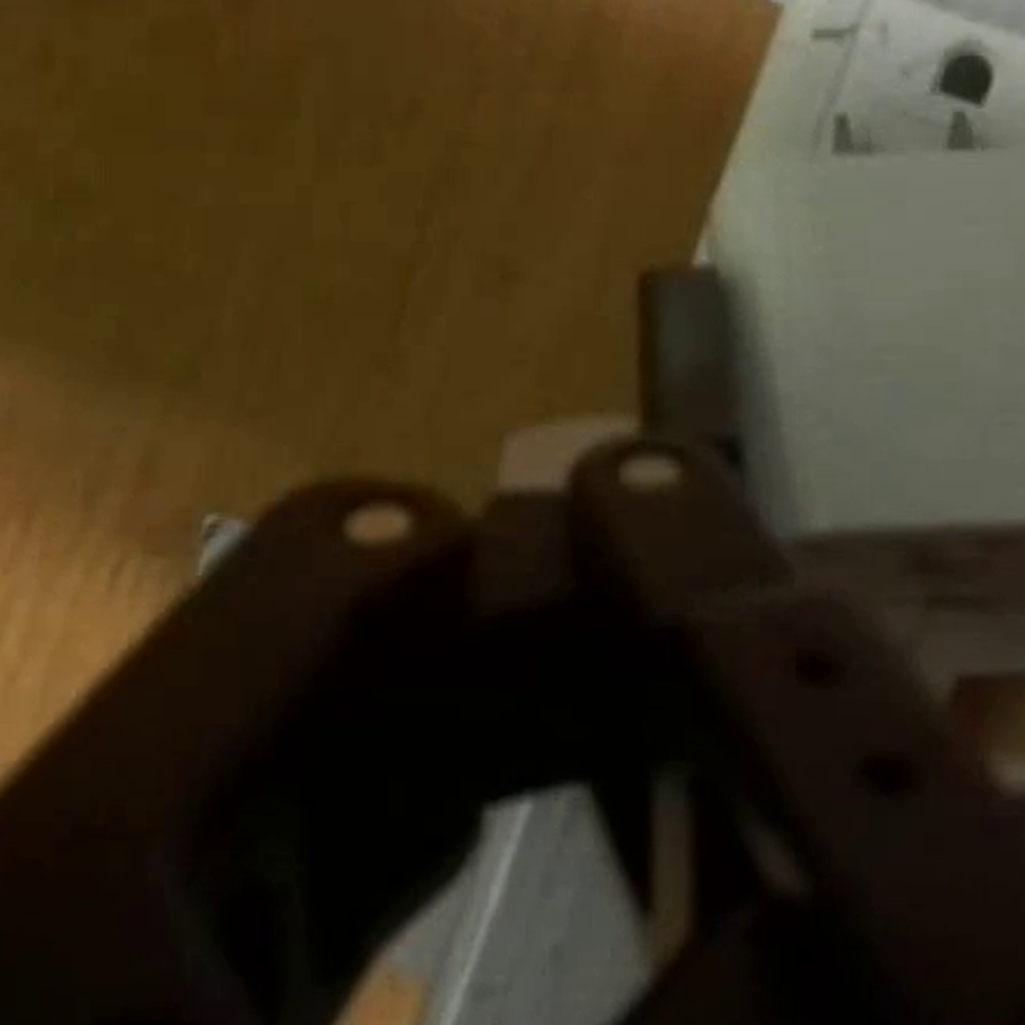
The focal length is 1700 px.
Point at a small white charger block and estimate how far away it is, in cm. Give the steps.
Position in the image: (963, 346)
Endpoints: (926, 152), (1009, 672)
Size in the image = sqrt((1009 - 926)^2 + (672 - 152)^2) = 527 px
Real size: about 5.1 cm
Depth = focal length * real size / size in the image = 1700 * 5.1 / 527 = 16.5 cm
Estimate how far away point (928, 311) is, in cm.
15.8
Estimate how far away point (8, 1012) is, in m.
0.076
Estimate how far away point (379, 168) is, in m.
0.219
